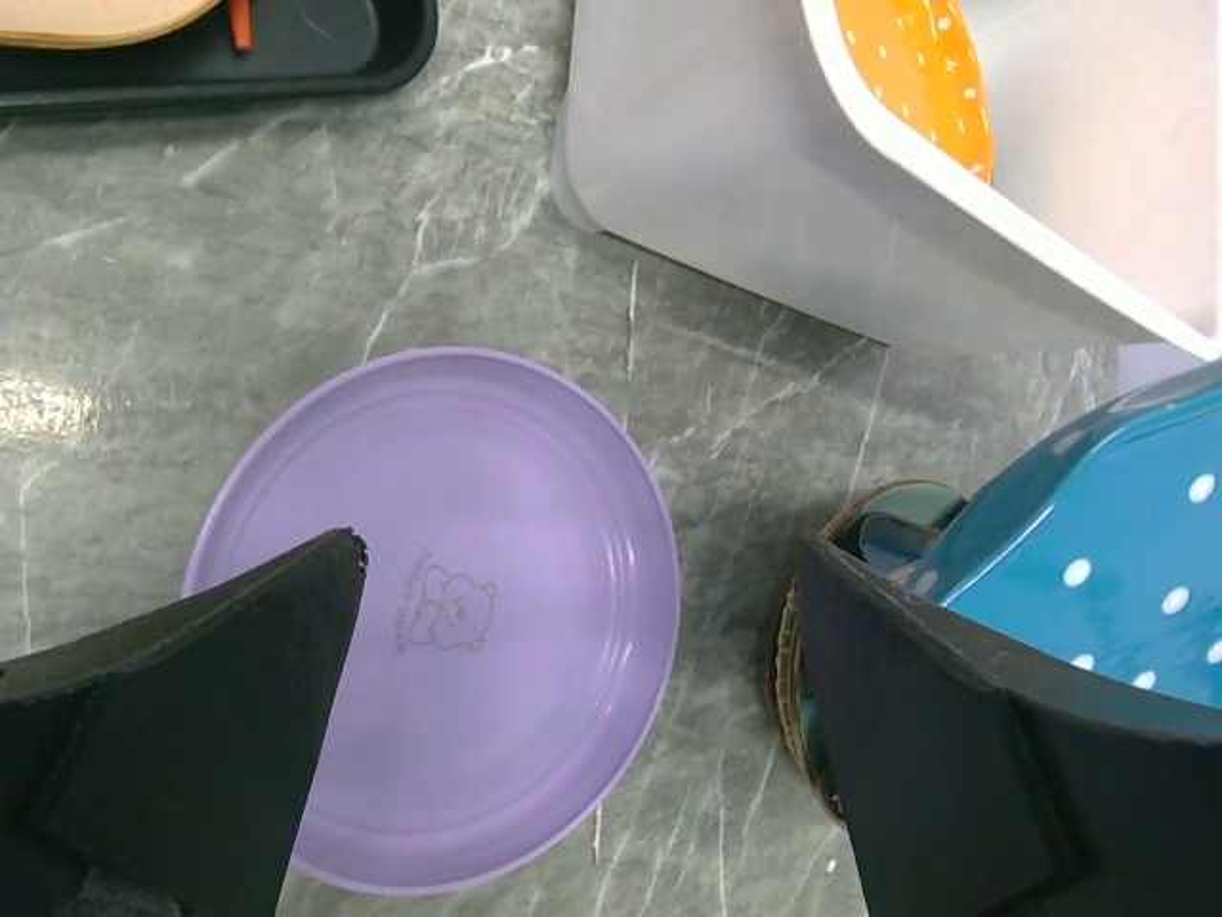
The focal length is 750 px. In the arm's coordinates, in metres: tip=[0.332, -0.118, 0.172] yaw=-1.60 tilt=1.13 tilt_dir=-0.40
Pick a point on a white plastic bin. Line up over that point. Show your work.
White plastic bin: pixel (764, 172)
Spot straight below the gripper: (334, 548)
Offset right in the image ≈ 0.097 m
Offset up in the image ≈ 0.126 m
Image right, in the arm's axes = (cos(yaw), sin(yaw)) = (cos(-1.60), sin(-1.60)) = (-0.029, -1.000)
Image up, in the arm's axes = (-sin(yaw), cos(yaw)) = (1.000, -0.029)
Move = offset right * image right + offset up * image up = 0.097 * (-0.029, -1.000) + 0.126 * (1.000, -0.029) = (0.123, -0.101) m
New position = tip + move = (0.332, -0.118) + (0.123, -0.101) = (0.455, -0.219) m
Length of the move = sqrt(0.123^2 + (-0.101)^2) = 0.159 m
Lined up before the move (within 0.02 m)? 0.159 >= 0.02, so no
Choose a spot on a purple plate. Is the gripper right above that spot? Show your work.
Purple plate: pixel (480, 633)
Spot straight below the gripper: (334, 548)
Offset right in the image ≈ 0.060 m
Offset up in the image ≈ -0.034 m
Image right, in the arm's axes = (cos(yaw), sin(yaw)) = (cos(-1.60), sin(-1.60)) = (-0.029, -1.000)
Image up, in the arm's axes = (-sin(yaw), cos(yaw)) = (1.000, -0.029)
Move = offset right * image right + offset up * image up = 0.060 * (-0.029, -1.000) + (-0.034) * (1.000, -0.029) = (-0.036, -0.059) m
New position = tip + move = (0.332, -0.118) + (-0.036, -0.059) = (0.296, -0.177) m
Length of the move = sqrt((-0.036)^2 + (-0.059)^2) = 0.069 m
Lined up (within 0.02 m)? 0.069 >= 0.02, so no
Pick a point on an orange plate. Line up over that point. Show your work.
Orange plate: pixel (934, 79)
Spot straight below the gripper: (334, 548)
Offset right in the image ≈ 0.300 m
Offset up in the image ≈ 0.271 m
Image right, in the arm's axes = (cos(yaw), sin(yaw)) = (cos(-1.60), sin(-1.60)) = (-0.029, -1.000)
Image up, in the arm's axes = (-sin(yaw), cos(yaw)) = (1.000, -0.029)
Move = offset right * image right + offset up * image up = 0.300 * (-0.029, -1.000) + 0.271 * (1.000, -0.029) = (0.262, -0.308) m
New position = tip + move = (0.332, -0.118) + (0.262, -0.308) = (0.594, -0.426) m
Length of the move = sqrt(0.262^2 + (-0.308)^2) = 0.404 m
Lined up before the move (within 0.02 m)? 0.404 >= 0.02, so no
